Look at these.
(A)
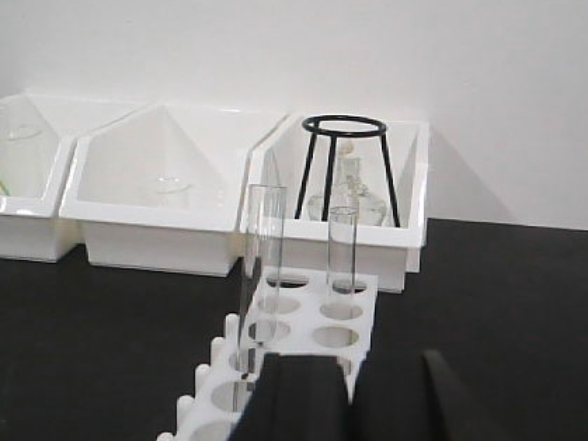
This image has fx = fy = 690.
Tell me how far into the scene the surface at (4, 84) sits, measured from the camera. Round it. 0.83m
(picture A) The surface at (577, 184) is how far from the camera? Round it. 0.75m
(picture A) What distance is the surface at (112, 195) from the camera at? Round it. 0.68m
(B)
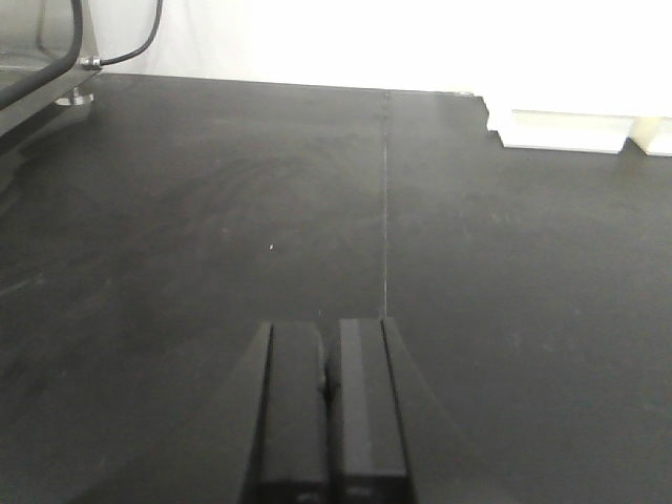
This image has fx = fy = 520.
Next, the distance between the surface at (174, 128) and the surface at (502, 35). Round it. 0.47m
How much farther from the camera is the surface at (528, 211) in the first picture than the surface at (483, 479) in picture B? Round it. 0.70m
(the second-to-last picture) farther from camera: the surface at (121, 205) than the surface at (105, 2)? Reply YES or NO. NO
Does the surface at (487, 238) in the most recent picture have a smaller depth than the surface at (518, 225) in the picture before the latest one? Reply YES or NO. YES
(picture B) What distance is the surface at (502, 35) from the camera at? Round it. 0.73m
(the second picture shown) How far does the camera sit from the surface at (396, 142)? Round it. 0.61m
